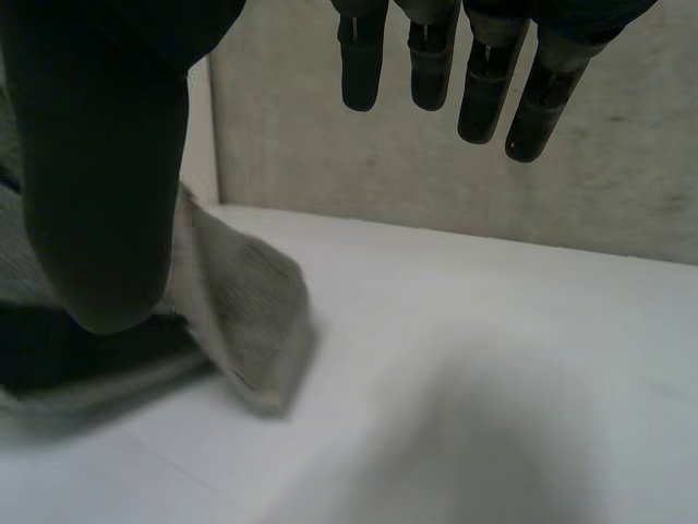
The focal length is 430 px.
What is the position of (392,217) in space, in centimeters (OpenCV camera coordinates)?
(7.8, -6.8, 72.0)

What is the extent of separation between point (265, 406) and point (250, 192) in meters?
0.640

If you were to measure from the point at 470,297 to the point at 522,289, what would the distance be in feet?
0.207

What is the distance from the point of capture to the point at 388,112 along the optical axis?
67.7 centimetres

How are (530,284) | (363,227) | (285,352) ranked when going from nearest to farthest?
(285,352) → (530,284) → (363,227)

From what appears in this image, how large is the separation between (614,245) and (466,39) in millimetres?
340

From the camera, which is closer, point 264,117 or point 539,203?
point 539,203

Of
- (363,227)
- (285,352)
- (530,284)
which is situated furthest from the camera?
(363,227)

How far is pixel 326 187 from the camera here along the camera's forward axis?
0.778 meters

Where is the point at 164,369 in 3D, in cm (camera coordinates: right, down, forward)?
(-14.2, 8.7, 33.5)

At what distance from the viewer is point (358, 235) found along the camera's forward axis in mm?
683

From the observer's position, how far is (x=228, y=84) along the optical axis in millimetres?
844

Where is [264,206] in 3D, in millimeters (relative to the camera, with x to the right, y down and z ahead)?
(-163, -104, 869)

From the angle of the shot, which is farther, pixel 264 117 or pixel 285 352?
pixel 264 117

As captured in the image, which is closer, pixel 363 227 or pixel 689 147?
pixel 689 147

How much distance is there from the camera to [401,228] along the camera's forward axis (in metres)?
0.700

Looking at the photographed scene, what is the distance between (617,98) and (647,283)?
0.737 feet

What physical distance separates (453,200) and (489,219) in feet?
0.203

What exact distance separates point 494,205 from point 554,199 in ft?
0.264

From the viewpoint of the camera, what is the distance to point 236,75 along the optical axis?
0.828 metres

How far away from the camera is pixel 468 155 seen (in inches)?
24.70

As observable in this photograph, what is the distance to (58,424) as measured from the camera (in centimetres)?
30.6

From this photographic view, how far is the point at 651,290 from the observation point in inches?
18.19
